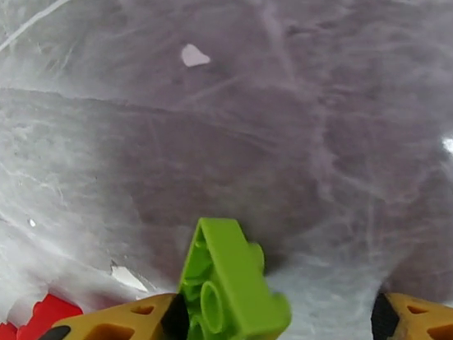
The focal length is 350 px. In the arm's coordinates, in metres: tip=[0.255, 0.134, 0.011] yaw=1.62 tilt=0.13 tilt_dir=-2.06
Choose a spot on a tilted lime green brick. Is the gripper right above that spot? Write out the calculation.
Tilted lime green brick: at (228, 298)
Where the gripper would land: (285, 300)
Error right in the picture: about -0.010 m
Error up in the picture: about 0.026 m
Picture right, in the arm's axes = (cos(yaw), sin(yaw)) = (cos(1.62), sin(1.62)) = (-0.049, 0.999)
Picture up, in the arm's axes = (-sin(yaw), cos(yaw)) = (-0.999, -0.049)
Move = error right * picture right + error up * picture up = -0.010 * (-0.049, 0.999) + 0.026 * (-0.999, -0.049) = (-0.025, -0.011) m
Goal = tip + move = (0.255, 0.134) + (-0.025, -0.011) = (0.230, 0.123) m
Distance to move = sqrt((-0.025)^2 + (-0.011)^2) = 0.027 m
Lined up (within 0.02 m)? 0.027 >= 0.02, so no
